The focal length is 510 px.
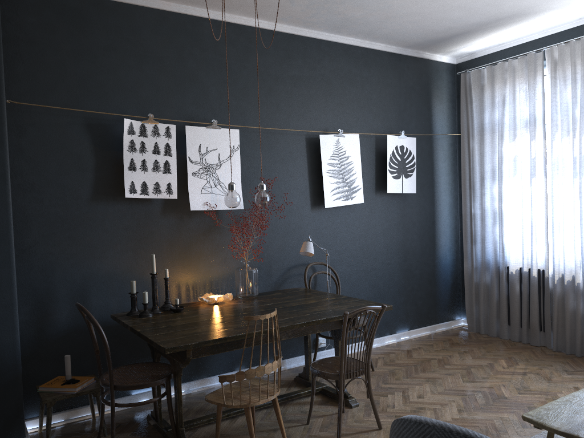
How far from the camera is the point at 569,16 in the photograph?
443 cm

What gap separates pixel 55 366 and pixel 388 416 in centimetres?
228

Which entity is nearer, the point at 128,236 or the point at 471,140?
the point at 128,236

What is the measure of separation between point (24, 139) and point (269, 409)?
97.2 inches

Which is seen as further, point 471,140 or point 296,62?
point 471,140

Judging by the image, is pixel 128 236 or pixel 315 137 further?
pixel 315 137

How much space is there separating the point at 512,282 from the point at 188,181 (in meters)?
3.31

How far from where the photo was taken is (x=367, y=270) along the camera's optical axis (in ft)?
16.4

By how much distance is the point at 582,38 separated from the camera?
14.1ft

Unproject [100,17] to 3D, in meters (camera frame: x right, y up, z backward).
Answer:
(-1.36, 1.48, -3.58)

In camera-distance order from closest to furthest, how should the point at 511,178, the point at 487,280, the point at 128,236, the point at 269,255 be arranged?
the point at 128,236 < the point at 269,255 < the point at 511,178 < the point at 487,280

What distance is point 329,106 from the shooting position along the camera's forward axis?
4699 millimetres

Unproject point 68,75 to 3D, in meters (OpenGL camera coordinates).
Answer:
(-1.53, 1.04, -3.47)

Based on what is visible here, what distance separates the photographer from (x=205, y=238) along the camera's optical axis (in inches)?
159

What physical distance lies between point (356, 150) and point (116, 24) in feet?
7.56

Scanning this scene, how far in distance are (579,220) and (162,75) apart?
370cm

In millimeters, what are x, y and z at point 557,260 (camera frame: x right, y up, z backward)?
(2407, -302, -4586)

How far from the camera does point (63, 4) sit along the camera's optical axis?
11.3 feet

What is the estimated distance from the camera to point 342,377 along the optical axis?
9.97ft

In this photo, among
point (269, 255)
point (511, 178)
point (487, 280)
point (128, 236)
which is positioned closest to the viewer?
point (128, 236)

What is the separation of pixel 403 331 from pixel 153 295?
284 centimetres

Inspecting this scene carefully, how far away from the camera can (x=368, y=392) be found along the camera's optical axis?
125 inches

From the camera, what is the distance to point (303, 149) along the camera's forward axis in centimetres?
455
